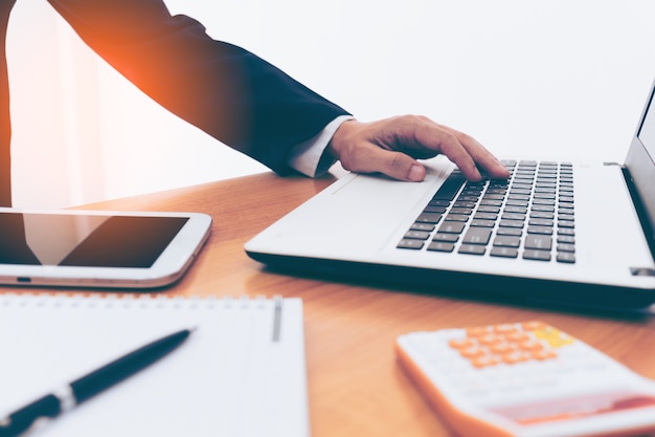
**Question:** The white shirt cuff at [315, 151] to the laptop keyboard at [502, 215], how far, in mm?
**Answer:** Approx. 263 mm.

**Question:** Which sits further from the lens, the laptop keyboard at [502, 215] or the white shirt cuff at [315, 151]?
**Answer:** The white shirt cuff.

